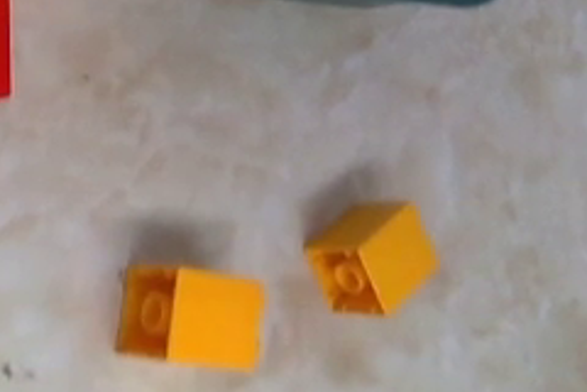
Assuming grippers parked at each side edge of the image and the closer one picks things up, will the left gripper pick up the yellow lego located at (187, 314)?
Yes.
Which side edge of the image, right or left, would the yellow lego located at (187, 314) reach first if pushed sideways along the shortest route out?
Left.
